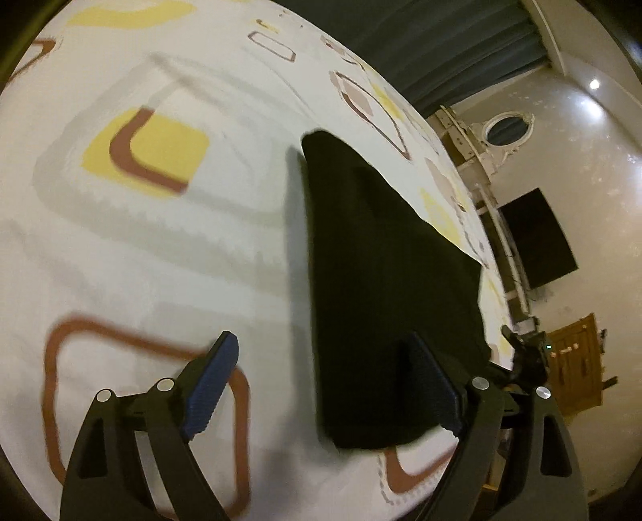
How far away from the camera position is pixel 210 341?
4.30 inches

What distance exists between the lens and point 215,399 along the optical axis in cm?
8.1

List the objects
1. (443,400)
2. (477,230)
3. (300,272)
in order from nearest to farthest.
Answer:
(443,400), (300,272), (477,230)

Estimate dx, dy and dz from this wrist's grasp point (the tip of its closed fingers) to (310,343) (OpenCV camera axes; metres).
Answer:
(-0.008, 0.012, 0.018)

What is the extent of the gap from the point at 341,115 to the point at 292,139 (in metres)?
0.18

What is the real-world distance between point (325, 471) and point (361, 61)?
1433mm

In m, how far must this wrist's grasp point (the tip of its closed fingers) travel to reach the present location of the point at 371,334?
0.03

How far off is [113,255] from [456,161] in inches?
106.48

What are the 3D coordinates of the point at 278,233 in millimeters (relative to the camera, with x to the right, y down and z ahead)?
(-31, -24, 165)

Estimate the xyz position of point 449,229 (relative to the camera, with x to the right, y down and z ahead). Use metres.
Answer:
(0.282, -0.087, 0.496)

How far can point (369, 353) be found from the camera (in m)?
0.13

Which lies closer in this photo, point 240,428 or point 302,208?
point 240,428

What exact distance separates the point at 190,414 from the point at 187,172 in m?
0.14

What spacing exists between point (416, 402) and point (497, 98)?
3.76 metres

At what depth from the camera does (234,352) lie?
10.6 cm

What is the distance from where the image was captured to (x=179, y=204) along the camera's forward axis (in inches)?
4.84

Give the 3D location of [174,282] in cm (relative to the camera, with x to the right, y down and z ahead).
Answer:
(-7.5, 0.7, 10.7)

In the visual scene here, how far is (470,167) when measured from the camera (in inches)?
76.99

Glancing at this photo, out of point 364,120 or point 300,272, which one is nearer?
point 300,272

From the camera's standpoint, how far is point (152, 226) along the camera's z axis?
10.8 cm

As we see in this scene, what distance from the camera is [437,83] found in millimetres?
2090

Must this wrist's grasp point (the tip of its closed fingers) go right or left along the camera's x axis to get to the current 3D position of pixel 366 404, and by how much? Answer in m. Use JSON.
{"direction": "right", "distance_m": 0.024}

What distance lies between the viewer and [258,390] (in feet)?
0.37

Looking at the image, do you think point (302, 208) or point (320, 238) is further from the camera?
point (302, 208)

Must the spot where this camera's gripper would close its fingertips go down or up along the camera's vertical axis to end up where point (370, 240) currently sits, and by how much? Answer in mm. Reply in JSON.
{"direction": "up", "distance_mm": 54}

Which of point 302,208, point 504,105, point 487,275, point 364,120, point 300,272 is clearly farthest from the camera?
point 504,105

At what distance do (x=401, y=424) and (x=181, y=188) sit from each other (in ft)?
0.64
